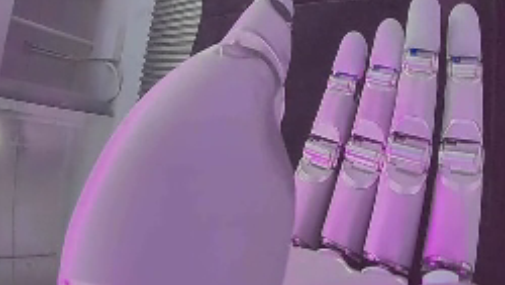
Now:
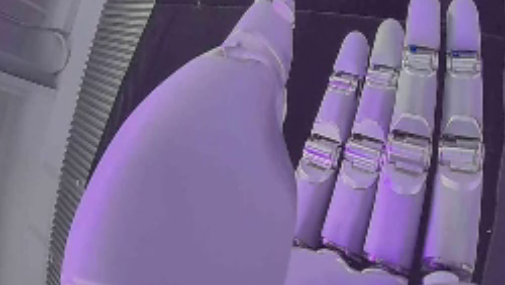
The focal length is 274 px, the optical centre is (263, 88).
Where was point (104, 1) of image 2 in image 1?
[149, 23]
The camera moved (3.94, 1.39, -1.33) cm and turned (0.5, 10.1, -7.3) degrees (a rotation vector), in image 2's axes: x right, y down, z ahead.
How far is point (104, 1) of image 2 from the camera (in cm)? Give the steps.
Same point in image 1: (149, 23)
Lens distortion: too large to triangulate
Estimated depth ≈ 139.6 cm
